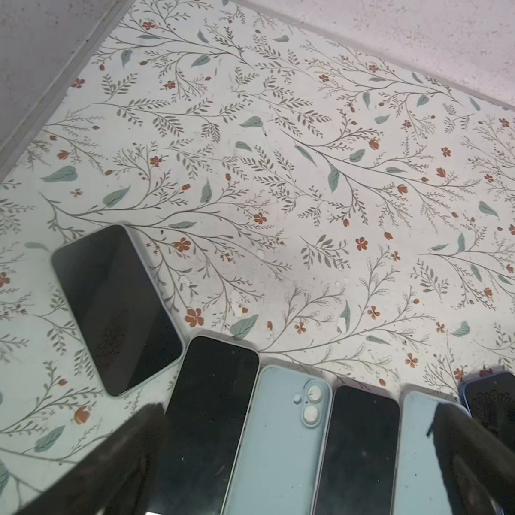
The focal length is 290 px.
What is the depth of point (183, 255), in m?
0.313
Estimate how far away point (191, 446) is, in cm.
25.1
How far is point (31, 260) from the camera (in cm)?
28.4
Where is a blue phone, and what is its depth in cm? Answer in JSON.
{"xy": [274, 481], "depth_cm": 25.7}
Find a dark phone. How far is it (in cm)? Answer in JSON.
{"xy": [362, 435], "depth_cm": 27.7}
